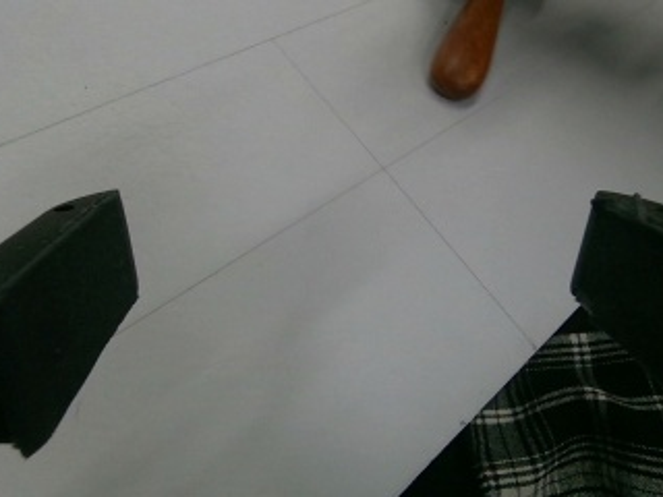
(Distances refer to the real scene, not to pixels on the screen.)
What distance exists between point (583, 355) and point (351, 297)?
5.53 inches

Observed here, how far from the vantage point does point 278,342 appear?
0.17m

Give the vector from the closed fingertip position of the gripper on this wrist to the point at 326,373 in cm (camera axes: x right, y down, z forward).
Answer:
(-0.5, 5.3, 6.6)

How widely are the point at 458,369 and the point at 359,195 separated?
0.288ft

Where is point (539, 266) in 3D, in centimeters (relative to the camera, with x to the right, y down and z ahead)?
(10.0, 0.8, 21.8)

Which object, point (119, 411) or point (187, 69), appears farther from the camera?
point (187, 69)

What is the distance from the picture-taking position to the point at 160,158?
193mm

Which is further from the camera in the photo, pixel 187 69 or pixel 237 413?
pixel 187 69

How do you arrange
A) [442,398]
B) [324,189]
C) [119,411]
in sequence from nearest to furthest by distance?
[119,411]
[442,398]
[324,189]

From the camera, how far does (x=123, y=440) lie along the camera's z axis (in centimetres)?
14.8

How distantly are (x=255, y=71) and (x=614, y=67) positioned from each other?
23.4 centimetres

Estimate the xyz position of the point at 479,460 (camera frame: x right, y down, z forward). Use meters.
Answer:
(0.075, 0.107, 0.227)

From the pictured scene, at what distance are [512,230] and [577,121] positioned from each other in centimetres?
9.6

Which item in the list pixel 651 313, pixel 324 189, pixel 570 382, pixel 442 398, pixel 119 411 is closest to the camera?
pixel 651 313

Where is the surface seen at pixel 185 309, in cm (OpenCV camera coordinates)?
(-5.6, 2.3, 17.0)

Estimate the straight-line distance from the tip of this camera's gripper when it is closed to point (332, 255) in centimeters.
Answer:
8.7

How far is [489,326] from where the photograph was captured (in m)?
0.20

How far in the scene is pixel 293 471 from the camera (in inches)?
6.18

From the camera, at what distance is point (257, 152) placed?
0.676ft

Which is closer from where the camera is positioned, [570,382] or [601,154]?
[570,382]

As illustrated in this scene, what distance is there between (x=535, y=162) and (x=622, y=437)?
5.77 inches

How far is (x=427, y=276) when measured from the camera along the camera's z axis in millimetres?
201

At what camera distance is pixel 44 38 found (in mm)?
204

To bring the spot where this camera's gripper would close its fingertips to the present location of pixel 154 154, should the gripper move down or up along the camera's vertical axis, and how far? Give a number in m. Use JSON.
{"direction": "up", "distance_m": 0.036}

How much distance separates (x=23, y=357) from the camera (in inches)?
2.38

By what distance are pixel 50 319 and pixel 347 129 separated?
7.04 inches

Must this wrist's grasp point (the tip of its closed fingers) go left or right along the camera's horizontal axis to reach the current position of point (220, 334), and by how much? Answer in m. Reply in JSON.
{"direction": "left", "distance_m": 0.045}
